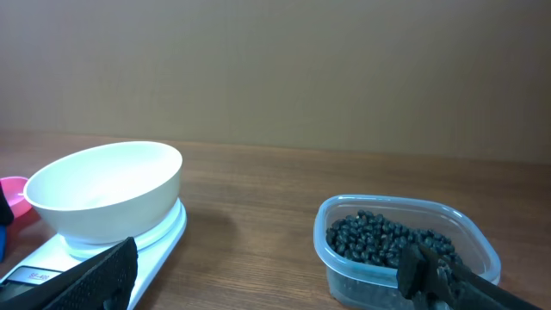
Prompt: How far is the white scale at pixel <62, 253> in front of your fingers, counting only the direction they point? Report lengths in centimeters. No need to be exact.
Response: 17 centimeters ahead.

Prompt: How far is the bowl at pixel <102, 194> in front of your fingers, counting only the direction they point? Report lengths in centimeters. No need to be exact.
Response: 26 centimeters ahead.

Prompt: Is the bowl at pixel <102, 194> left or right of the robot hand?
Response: Looks like left.

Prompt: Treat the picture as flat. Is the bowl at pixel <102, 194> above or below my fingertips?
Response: The bowl at pixel <102, 194> appears above the fingertips in the picture.

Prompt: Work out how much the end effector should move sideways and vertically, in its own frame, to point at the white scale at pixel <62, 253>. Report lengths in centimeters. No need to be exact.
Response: It's 24 centimeters to the left and 16 centimeters down in the gripper's frame.

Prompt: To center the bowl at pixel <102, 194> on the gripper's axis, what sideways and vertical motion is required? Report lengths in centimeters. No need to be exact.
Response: The alignment correction needed for the bowl at pixel <102, 194> in gripper coordinates is 24 centimeters to the left and 14 centimeters down.

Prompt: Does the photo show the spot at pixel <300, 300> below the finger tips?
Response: Yes.

